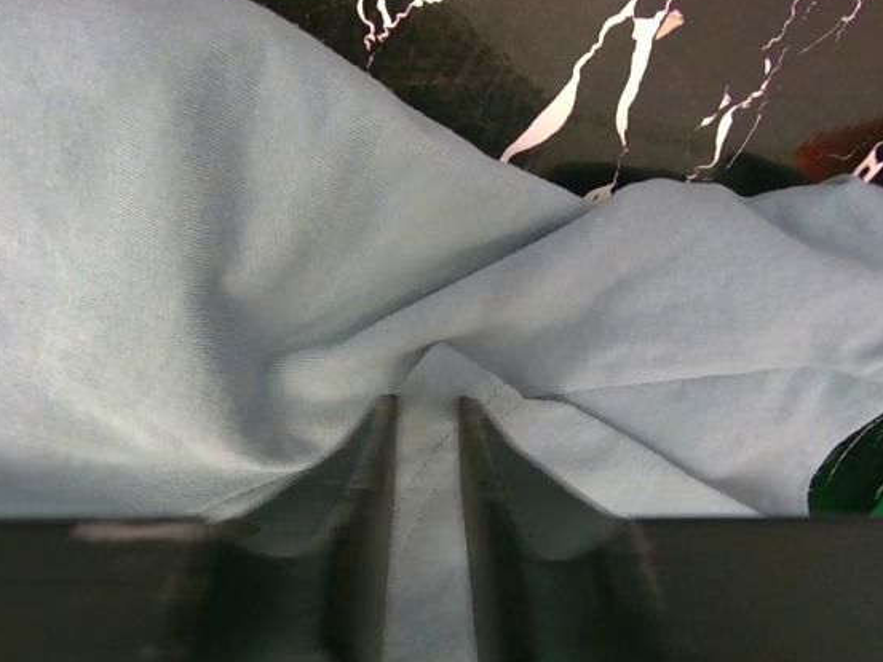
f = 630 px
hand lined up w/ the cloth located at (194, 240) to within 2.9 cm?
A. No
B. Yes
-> A.
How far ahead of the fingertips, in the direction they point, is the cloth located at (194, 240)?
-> 0.6 cm
